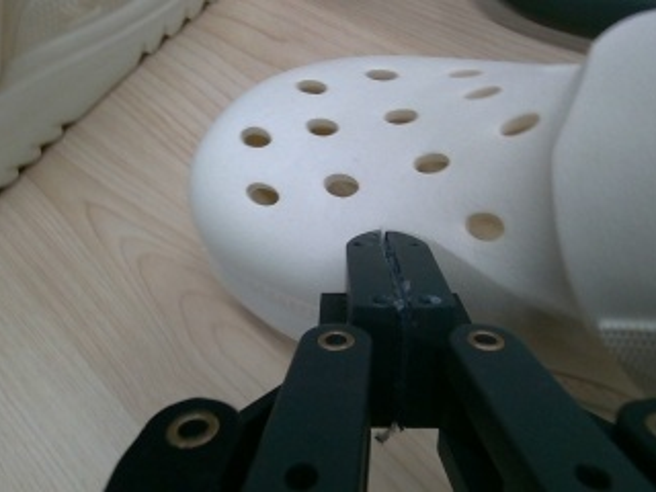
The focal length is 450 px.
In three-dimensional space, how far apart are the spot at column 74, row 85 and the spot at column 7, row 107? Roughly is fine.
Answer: 32 millimeters
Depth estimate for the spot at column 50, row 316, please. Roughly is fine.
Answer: 202 millimeters
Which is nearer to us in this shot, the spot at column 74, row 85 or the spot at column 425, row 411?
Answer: the spot at column 425, row 411
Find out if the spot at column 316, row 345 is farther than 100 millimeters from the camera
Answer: nope
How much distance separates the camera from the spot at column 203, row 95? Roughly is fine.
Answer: 232 millimeters
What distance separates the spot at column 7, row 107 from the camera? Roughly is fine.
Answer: 214 millimeters
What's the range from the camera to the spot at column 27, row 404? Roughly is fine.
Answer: 189 millimeters
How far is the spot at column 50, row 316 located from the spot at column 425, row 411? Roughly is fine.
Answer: 186 millimeters
